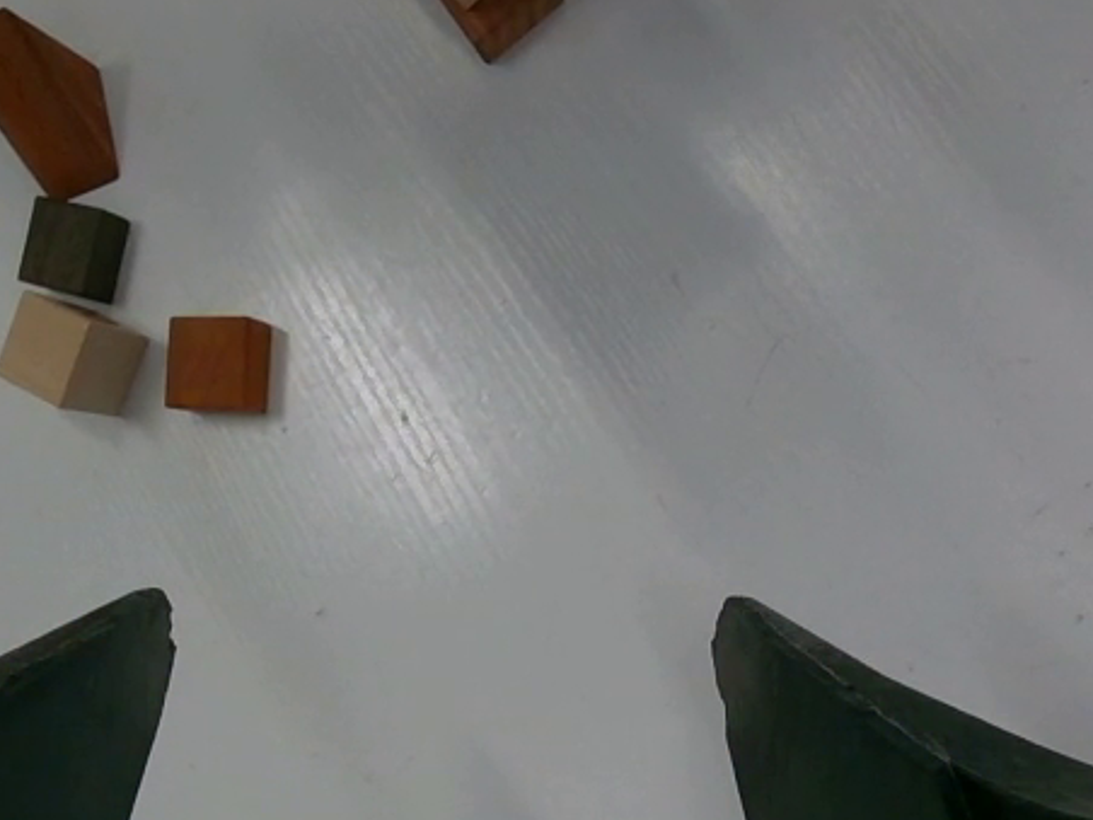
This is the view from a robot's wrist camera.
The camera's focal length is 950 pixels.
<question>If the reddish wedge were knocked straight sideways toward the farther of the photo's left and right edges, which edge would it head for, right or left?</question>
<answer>right</answer>
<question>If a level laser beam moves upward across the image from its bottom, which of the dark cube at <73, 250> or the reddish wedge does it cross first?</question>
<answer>the dark cube</answer>
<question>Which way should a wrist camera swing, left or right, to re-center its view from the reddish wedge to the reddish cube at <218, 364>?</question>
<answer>right</answer>
